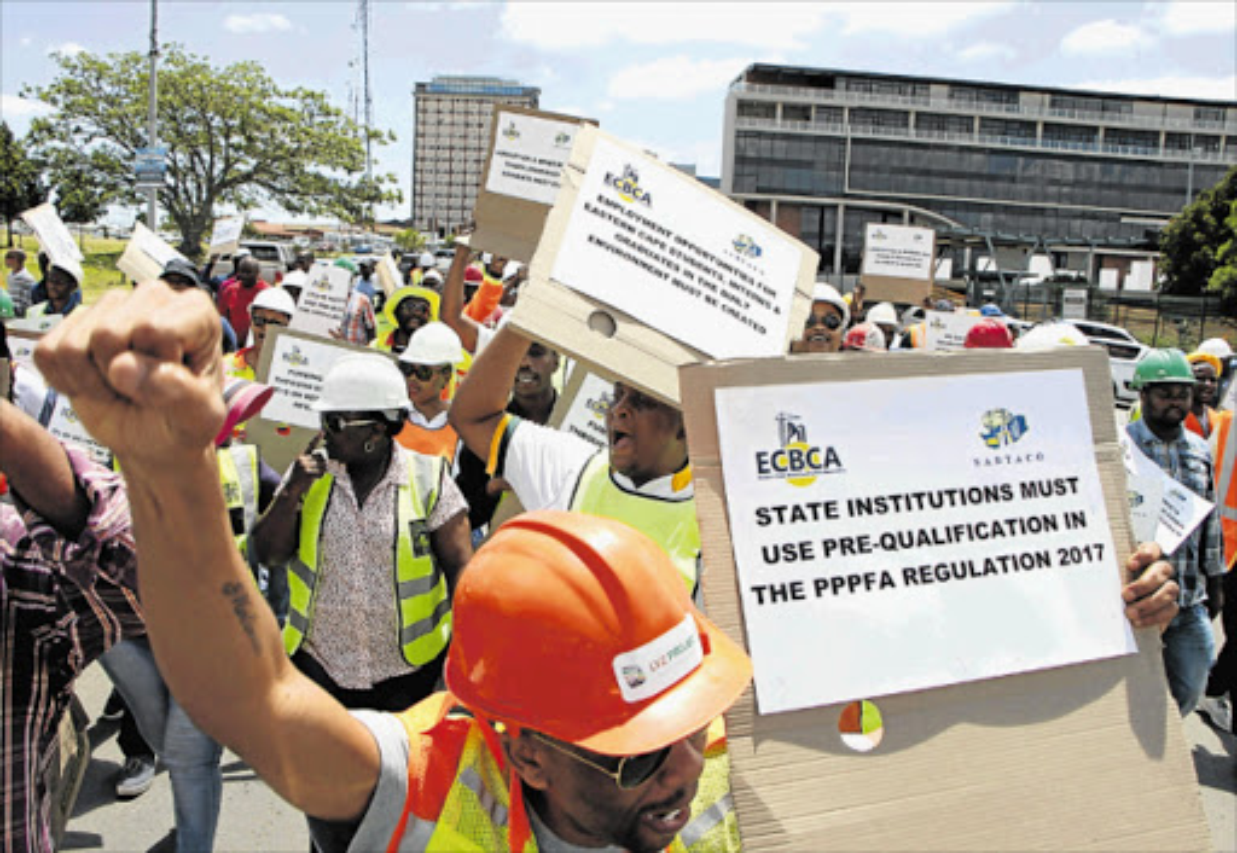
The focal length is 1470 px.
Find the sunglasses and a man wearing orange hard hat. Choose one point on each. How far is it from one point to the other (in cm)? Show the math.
Sunglasses: at (624, 769), depth ≈ 144.9 cm
Man wearing orange hard hat: at (520, 643), depth ≈ 140.9 cm
Offset across the image ≈ 16.3 cm
Depth offset = 144.9 − 140.9 = 4.0 cm
Distance = √(offset across the image² + depth offset²) = √(16.3² + 4.0²) = 16.8 cm
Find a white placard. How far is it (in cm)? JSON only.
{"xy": [919, 535], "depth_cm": 167.1}
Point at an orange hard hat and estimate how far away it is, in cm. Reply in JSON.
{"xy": [588, 636], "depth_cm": 140.0}
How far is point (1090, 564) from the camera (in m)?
1.742
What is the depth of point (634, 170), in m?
1.860
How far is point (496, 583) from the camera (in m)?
1.426
